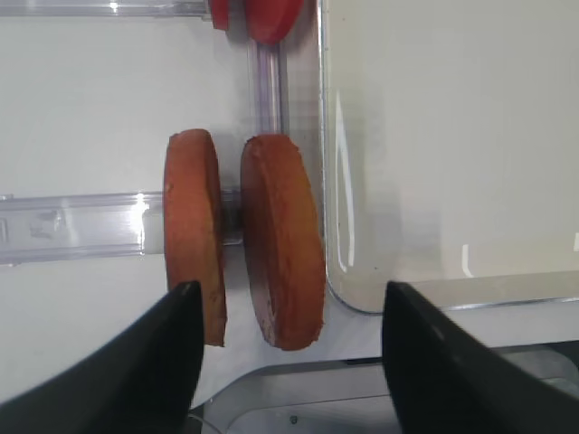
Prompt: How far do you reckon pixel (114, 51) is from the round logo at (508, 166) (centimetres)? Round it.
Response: Not visible.

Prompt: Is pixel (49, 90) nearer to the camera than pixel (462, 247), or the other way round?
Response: Pixel (49, 90).

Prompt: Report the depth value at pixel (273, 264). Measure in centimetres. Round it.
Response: 16 cm.

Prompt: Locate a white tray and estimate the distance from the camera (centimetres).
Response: (434, 136), 26 cm

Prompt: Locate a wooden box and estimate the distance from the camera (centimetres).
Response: Not visible.

